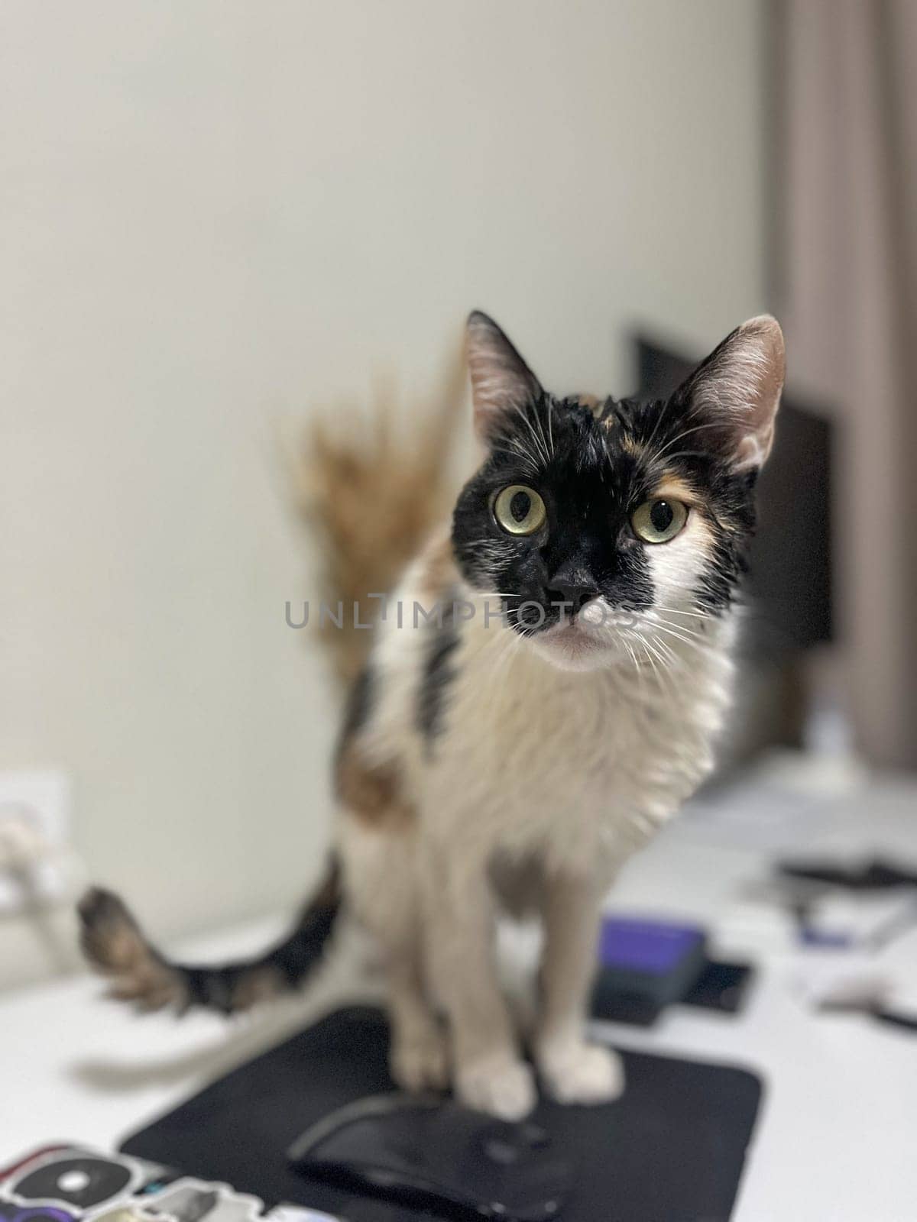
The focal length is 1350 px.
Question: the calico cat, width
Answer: 16.0 centimetres

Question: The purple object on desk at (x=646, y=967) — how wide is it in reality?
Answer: 7.9 centimetres

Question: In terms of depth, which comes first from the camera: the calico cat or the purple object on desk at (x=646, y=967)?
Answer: The calico cat

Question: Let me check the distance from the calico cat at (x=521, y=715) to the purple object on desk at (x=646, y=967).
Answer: 25.0 centimetres

